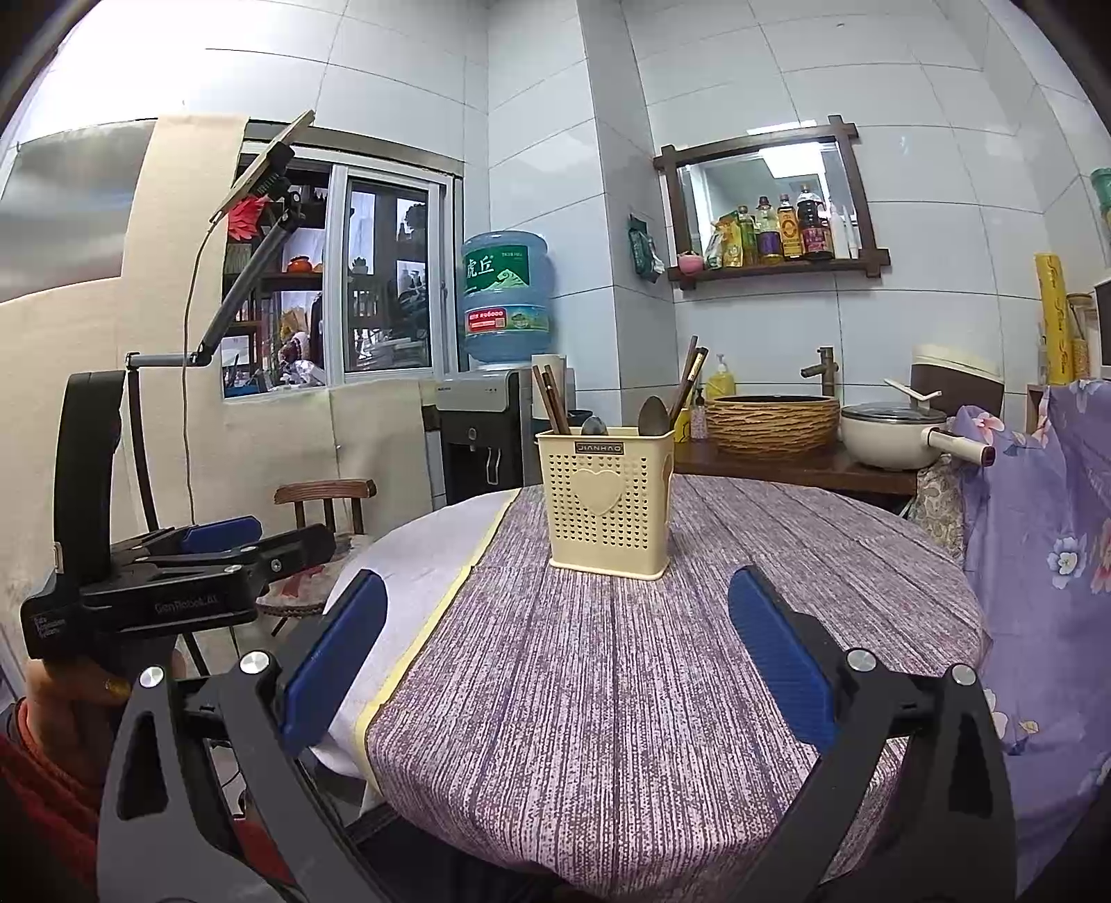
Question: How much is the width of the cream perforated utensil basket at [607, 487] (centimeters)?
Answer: About 13.5cm across.

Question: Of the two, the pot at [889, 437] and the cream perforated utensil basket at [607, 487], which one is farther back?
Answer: It would be the pot.

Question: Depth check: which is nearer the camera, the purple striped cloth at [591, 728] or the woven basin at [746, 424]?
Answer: The purple striped cloth sits closer.

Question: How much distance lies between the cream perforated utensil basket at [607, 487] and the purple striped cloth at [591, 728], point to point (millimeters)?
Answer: They're about 252mm apart.

